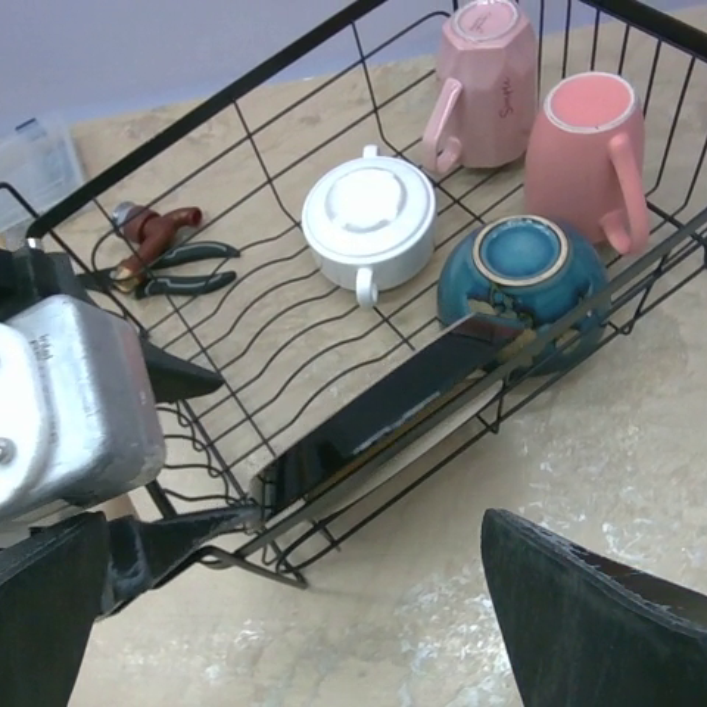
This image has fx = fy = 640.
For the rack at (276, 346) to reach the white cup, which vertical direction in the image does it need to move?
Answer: Up.
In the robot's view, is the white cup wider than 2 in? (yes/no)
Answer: Yes.
